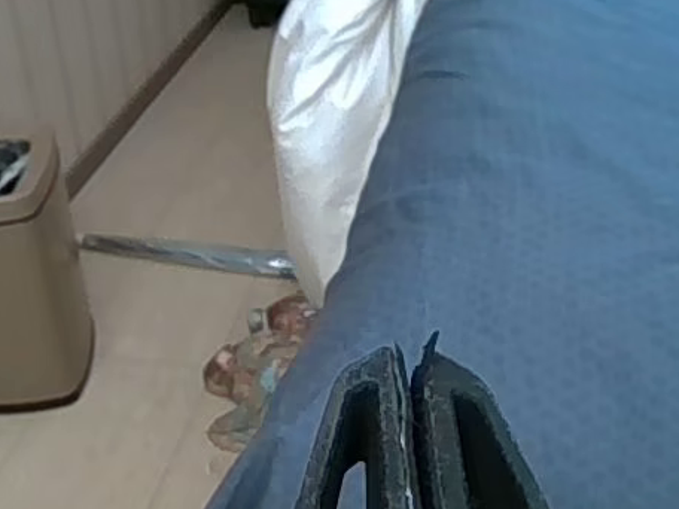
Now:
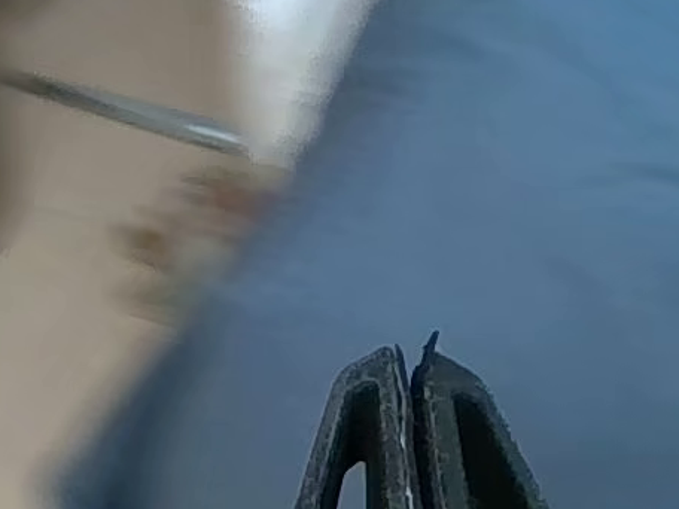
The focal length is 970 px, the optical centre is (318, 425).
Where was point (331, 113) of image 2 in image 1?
[360, 246]
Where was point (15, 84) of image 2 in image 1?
[92, 247]
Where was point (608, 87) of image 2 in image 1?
[616, 181]
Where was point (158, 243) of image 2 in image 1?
[224, 373]
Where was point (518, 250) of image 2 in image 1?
[544, 349]
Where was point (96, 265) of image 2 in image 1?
[180, 407]
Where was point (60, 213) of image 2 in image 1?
[143, 362]
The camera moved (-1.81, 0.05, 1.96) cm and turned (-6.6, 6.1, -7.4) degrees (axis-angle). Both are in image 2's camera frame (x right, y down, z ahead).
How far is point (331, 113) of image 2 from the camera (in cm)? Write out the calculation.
In image 1: (360, 246)
Lens distortion: small
With the camera's turn undone = (360, 246) rotated by (6.6, -6.1, 7.4) degrees = (287, 128)
Shift in x = 287 − 331 = -44 px
Pixels from centre = 287 − 318 = -31 px
Depth = (focal length × move right − pixels from centre × move ahead) ÷ shift = (970 × (-1.81) − (-31) × 1.96) ÷ (-44) = (-1755.7 − (-60.76)) ÷ (-44) = -1694.94 ÷ (-44) = 38.5 cm
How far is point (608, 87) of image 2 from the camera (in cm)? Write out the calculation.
In image 1: (616, 181)
Lens distortion: small
With the camera's turn undone = (616, 181) rotated by (6.6, -6.1, 7.4) degrees = (550, 102)
Shift in x = 550 − 608 = -58 px
Pixels from centre = 550 − 318 = 232 px
Depth = (focal length × move right − pixels from centre × move ahead) ÷ shift = (970 × (-1.81) − 232 × 1.96) ÷ (-58) = (-1755.7 − 454.72) ÷ (-58) = -2210.42 ÷ (-58) = 38.1 cm
